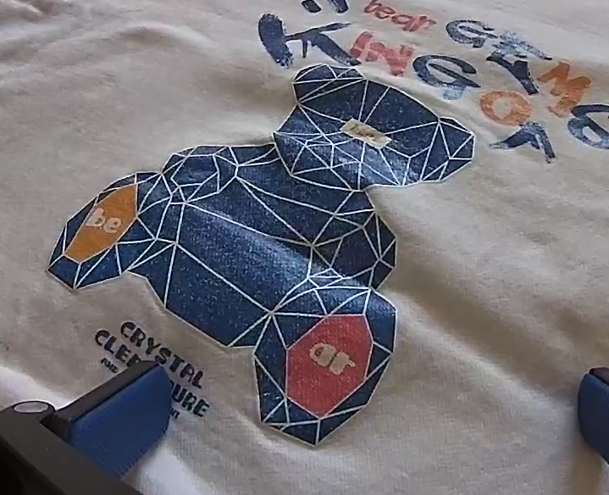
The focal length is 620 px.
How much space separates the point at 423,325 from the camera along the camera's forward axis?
15.6cm

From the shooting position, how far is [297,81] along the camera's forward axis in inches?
8.48

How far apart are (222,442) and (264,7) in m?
0.183

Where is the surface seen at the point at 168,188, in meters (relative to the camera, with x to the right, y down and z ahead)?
(-0.042, -0.018, 0.190)

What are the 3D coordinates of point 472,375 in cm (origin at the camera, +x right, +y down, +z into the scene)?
(4.0, 3.1, 14.7)

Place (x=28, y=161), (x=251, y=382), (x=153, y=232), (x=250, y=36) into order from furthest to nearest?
1. (x=250, y=36)
2. (x=28, y=161)
3. (x=153, y=232)
4. (x=251, y=382)

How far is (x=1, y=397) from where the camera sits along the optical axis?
0.152m

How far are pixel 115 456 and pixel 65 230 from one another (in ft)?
0.304

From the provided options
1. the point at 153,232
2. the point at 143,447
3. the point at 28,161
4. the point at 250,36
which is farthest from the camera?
the point at 250,36

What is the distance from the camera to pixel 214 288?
6.58 inches

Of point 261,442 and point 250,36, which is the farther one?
point 250,36

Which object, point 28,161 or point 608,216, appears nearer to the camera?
point 608,216

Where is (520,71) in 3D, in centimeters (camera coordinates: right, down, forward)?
(7.6, -6.3, 21.1)

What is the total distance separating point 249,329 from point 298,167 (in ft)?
0.181

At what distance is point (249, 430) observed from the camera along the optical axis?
0.144m

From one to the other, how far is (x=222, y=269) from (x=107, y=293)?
0.033 metres

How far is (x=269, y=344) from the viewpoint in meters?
0.157

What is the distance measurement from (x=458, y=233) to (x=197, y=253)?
0.238 feet

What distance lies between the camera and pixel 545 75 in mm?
208

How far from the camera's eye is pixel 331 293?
0.537ft

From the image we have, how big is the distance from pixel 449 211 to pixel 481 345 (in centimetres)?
4.3

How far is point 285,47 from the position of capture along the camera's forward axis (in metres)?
0.231

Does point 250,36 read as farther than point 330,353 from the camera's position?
Yes
